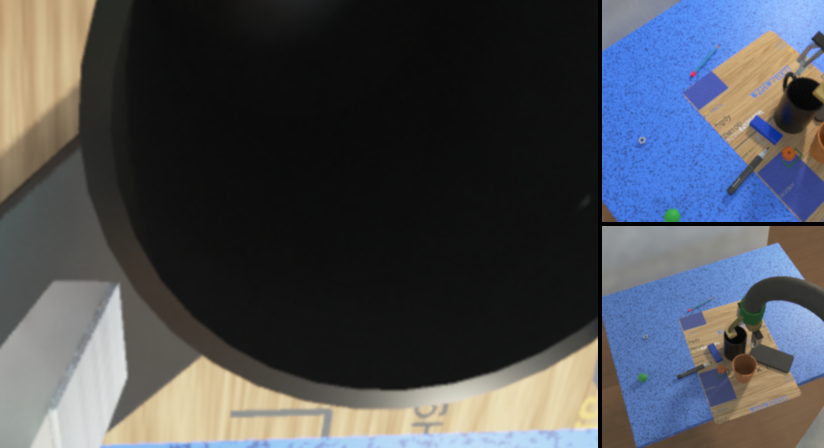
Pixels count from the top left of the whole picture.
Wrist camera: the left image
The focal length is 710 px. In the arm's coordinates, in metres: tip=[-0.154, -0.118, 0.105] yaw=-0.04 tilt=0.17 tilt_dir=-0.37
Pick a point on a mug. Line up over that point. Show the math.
Mug: pixel (422, 93)
Where the gripper would land: (288, 139)
Gap right in the picture: about 0.027 m
Gap up in the picture: about 0.019 m
Picture right, in the arm's axes = (cos(yaw), sin(yaw)) = (cos(-0.04), sin(-0.04)) = (0.999, -0.040)
Picture up, in the arm's axes = (-sin(yaw), cos(yaw)) = (0.040, 0.999)
Move = gap right * picture right + gap up * picture up = 0.027 * (0.999, -0.040) + 0.019 * (0.040, 0.999) = (0.028, 0.018) m
Target = tip + move = (-0.154, -0.118) + (0.028, 0.018) = (-0.126, -0.100) m
Distance to move = sqrt(0.028^2 + 0.018^2) = 0.033 m
Lined up before the move (within 0.02 m)? 0.033 >= 0.02, so no
